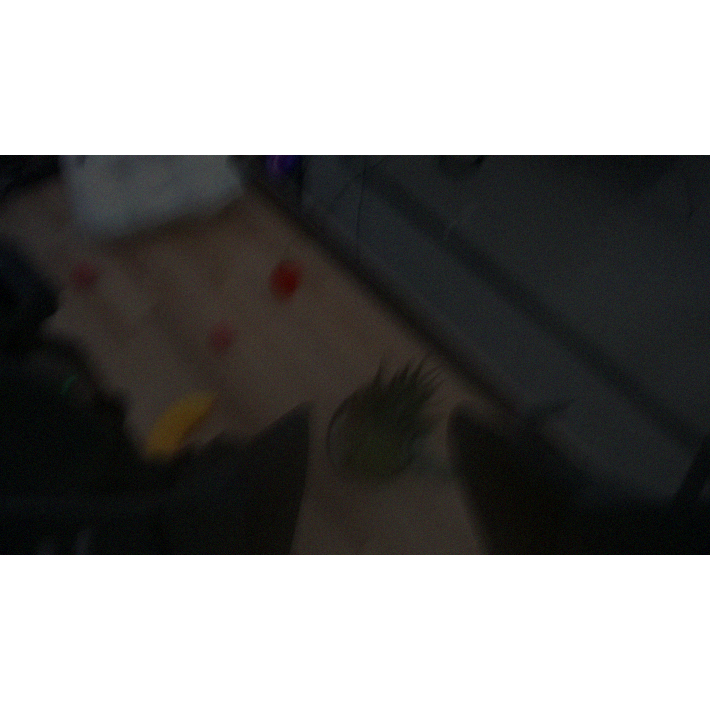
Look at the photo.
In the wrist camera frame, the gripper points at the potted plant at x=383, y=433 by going down.
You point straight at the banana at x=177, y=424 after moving 21.4cm left and 16.5cm down.
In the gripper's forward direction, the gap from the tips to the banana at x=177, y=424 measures 26.5cm.
